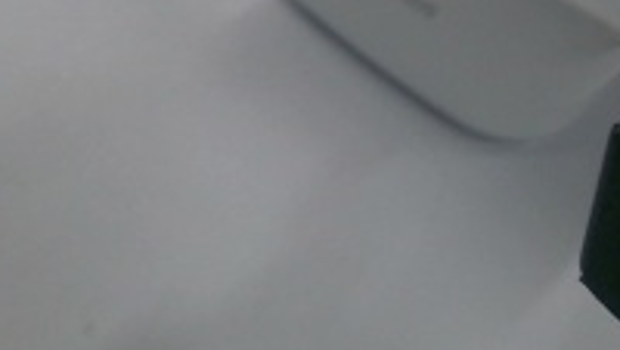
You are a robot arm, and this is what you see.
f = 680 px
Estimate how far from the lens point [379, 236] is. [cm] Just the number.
17.7
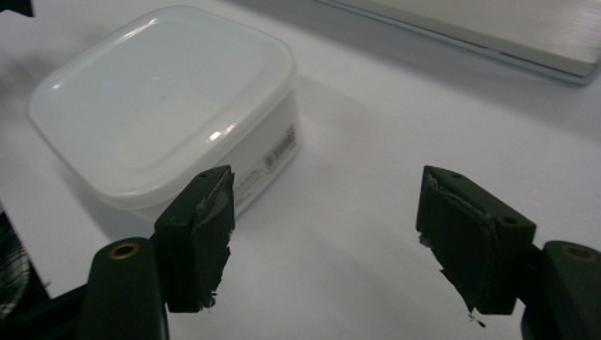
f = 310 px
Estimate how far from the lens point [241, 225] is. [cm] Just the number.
17.8
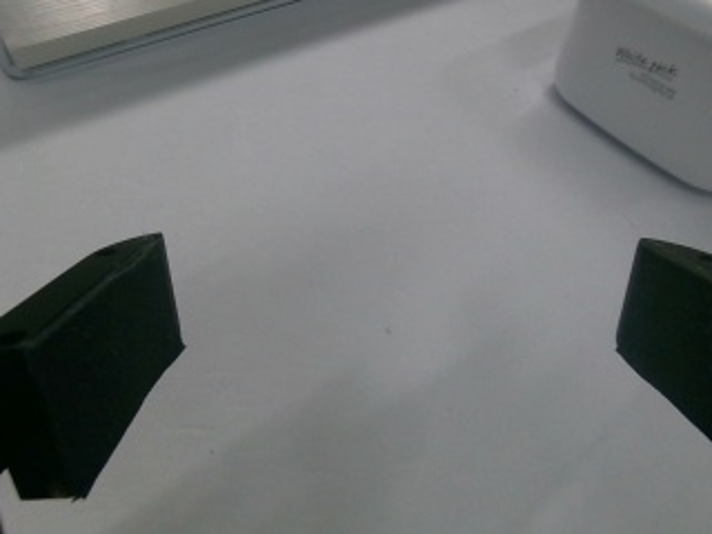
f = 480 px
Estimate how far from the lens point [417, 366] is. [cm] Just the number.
14.5
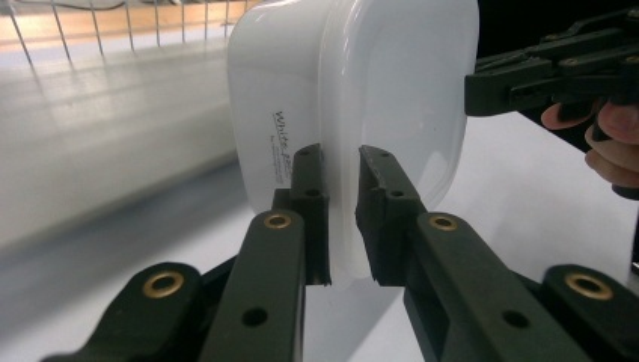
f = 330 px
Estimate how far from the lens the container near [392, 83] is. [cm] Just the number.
14.8
